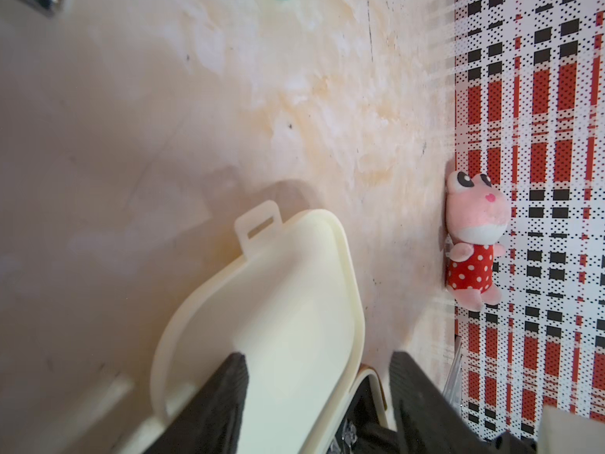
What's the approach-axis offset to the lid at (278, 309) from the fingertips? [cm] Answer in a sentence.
The along-axis distance from the fingertips to the lid at (278, 309) works out to 3.2 cm.
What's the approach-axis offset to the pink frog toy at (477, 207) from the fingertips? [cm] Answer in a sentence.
The along-axis distance from the fingertips to the pink frog toy at (477, 207) works out to 29.1 cm.
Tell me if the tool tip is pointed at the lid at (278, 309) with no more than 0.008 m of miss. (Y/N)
N
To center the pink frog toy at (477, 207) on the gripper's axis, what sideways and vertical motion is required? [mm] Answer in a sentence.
The gripper should go 241 mm to the right and 73 mm down.
